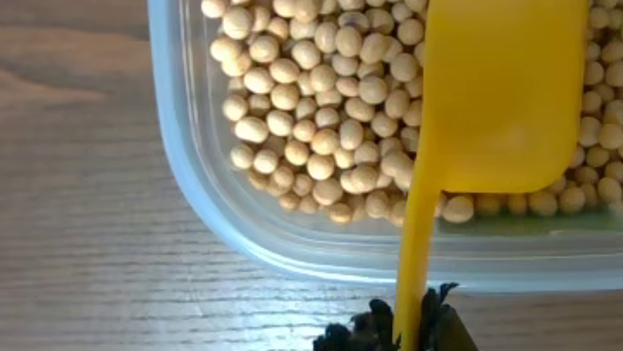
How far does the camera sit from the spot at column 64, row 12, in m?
The depth is 0.205 metres.
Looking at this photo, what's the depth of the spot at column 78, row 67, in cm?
The spot at column 78, row 67 sits about 20.8 centimetres away.
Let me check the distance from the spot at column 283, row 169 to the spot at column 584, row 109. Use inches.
Approximately 3.1 inches.
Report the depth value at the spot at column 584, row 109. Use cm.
13.6 centimetres or so.
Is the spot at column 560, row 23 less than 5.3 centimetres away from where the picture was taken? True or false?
false
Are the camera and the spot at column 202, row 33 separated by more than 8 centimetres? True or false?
true
